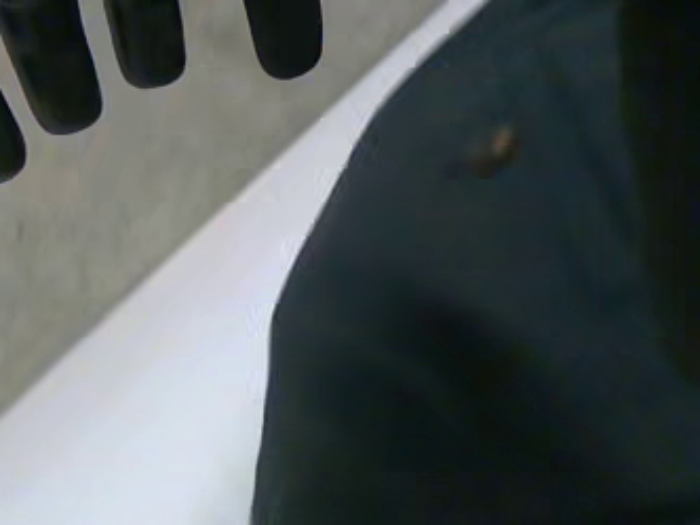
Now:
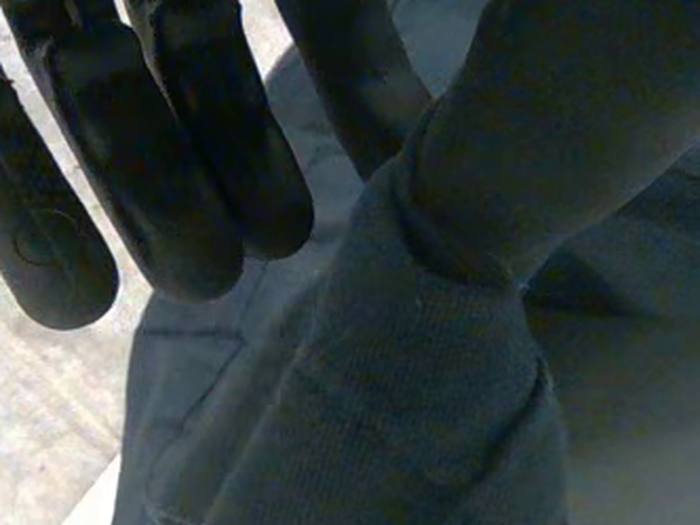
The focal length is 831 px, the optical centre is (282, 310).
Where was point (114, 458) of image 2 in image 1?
[272, 162]
